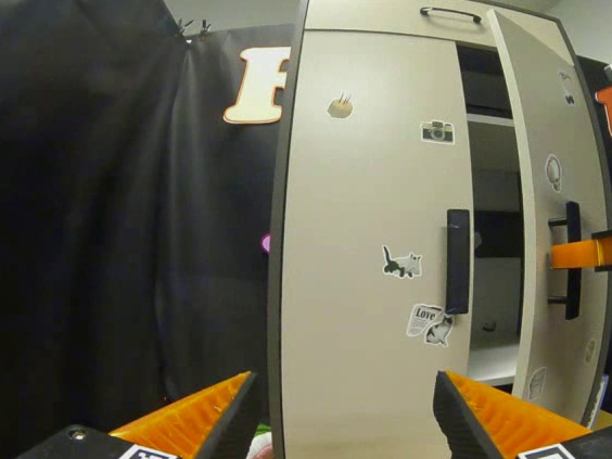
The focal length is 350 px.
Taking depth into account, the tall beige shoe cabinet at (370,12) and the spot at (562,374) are 705 mm apart.
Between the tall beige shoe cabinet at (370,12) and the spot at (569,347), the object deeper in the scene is the tall beige shoe cabinet at (370,12).
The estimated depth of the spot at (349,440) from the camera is 404 mm.
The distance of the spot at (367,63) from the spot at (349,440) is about 631 mm.
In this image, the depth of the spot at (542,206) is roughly 314 mm.
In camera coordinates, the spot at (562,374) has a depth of 321 mm.
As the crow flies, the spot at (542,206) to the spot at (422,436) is 392 mm.
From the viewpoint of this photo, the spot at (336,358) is 419 mm away.
